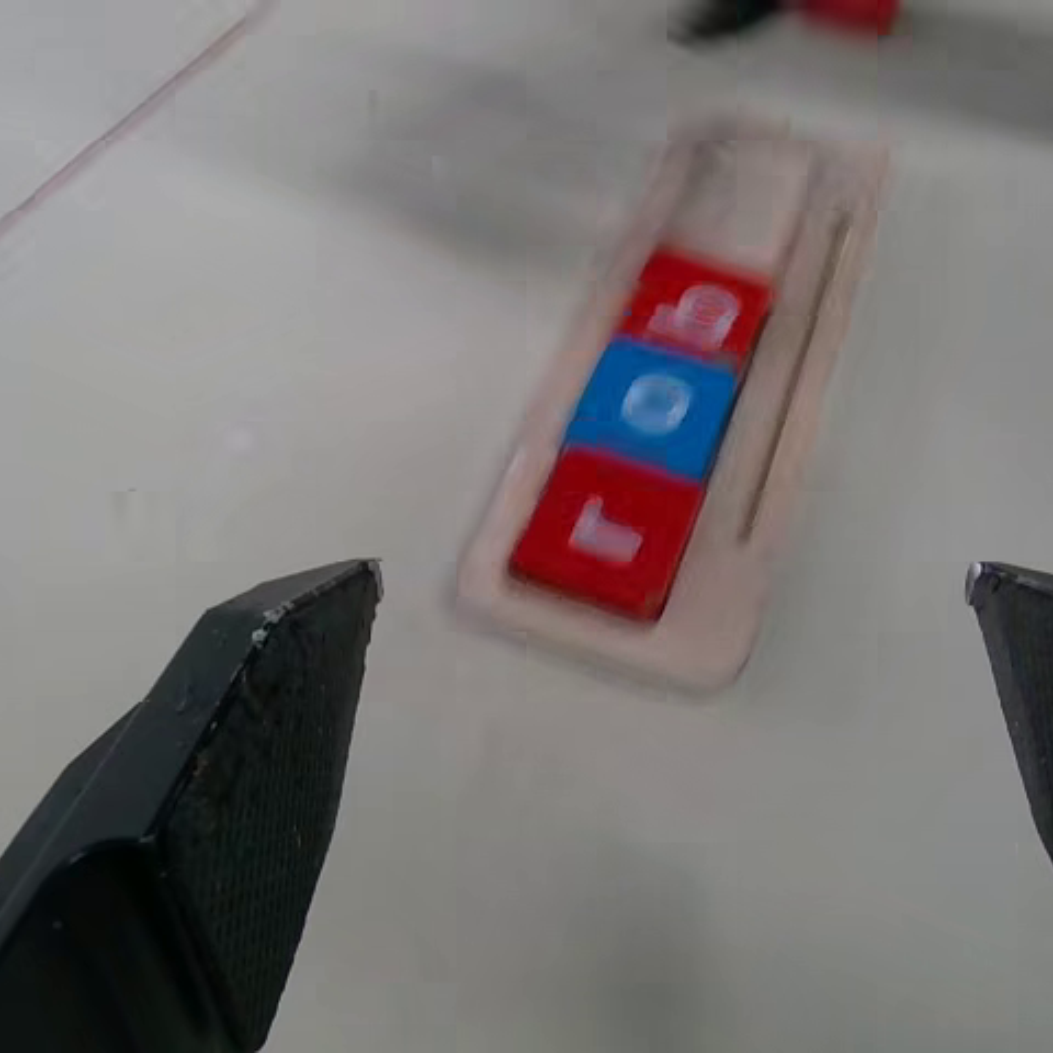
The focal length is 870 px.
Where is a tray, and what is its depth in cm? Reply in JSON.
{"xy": [771, 527], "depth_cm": 18.2}
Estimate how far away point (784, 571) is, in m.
0.180
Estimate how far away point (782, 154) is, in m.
0.241
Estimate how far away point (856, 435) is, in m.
0.197
